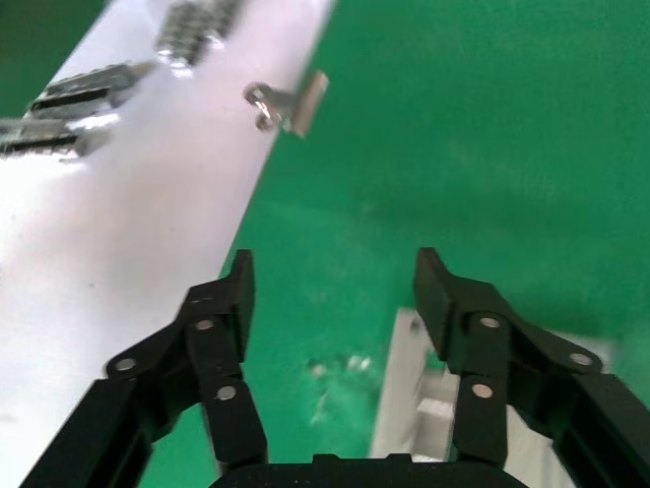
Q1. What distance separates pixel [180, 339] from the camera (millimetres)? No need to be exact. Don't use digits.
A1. one hundred fourteen millimetres

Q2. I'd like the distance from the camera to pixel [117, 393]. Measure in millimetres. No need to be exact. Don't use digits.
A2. ninety-three millimetres

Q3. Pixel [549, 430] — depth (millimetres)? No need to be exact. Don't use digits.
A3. one hundred eleven millimetres

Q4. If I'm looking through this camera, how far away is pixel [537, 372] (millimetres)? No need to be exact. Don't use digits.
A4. one hundred eleven millimetres

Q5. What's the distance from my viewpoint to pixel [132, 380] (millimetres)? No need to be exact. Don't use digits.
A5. ninety-seven millimetres

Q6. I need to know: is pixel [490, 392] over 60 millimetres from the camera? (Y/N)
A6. Y

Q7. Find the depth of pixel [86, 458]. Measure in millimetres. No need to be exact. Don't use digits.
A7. seventy-seven millimetres

